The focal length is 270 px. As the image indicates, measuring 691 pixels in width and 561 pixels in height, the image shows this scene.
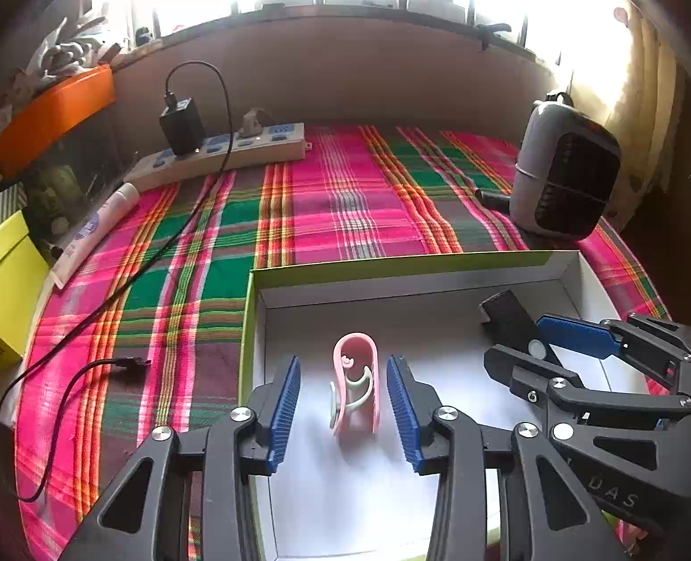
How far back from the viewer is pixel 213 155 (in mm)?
274

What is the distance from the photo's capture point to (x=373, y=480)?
102 mm

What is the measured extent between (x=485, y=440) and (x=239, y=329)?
0.141 meters

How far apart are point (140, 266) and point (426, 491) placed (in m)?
0.261

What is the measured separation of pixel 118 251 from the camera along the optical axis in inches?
7.95

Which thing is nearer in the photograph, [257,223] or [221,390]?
[221,390]

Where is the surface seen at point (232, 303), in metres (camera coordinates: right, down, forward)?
(-0.073, 0.015, 0.166)

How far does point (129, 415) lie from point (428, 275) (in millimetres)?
206

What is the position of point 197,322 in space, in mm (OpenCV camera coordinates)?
(-95, 26, 156)

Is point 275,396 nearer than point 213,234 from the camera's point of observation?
Yes

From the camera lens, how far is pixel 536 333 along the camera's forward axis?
0.423ft

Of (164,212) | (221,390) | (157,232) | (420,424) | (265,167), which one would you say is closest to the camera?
(420,424)

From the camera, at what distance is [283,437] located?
0.078 meters

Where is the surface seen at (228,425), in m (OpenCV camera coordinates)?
(-0.035, 0.044, 0.069)

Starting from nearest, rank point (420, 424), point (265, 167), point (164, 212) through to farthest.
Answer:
point (420, 424), point (164, 212), point (265, 167)

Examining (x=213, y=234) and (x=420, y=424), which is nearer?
(x=420, y=424)

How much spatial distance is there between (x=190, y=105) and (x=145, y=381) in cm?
30.4

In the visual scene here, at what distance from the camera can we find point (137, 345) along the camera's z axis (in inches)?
5.63

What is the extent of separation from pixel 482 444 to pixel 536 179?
0.217 metres

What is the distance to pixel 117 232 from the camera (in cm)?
22.2

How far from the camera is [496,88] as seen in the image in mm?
383

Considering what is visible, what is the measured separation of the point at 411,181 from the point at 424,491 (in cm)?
26.9

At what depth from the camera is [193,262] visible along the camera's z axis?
0.625 ft
